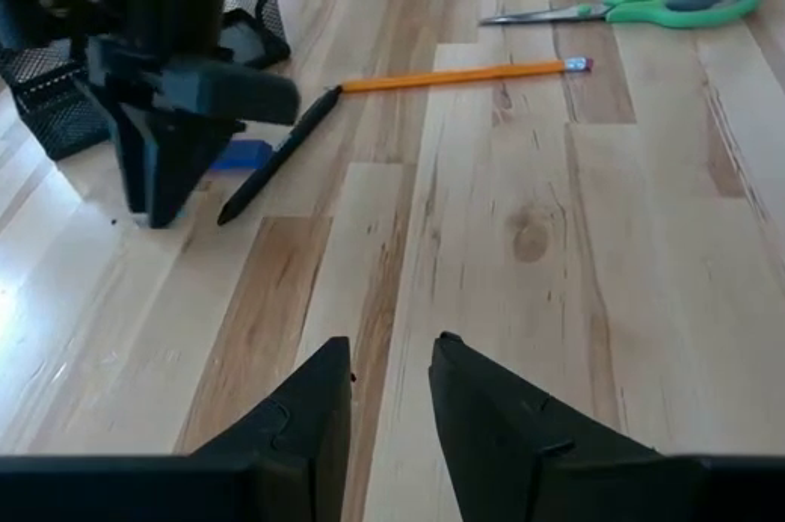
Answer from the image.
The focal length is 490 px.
Input: If this image had been mistakenly mirrored left-to-right, on which side of the small blue eraser at pixel (248, 153) would the long orange pencil at pixel (572, 65) appear, right or left?
Output: left
Input: If the long orange pencil at pixel (572, 65) were pushed toward the right edge of the photo, would it get horizontally farther from the small blue eraser at pixel (248, 153)?
Output: yes
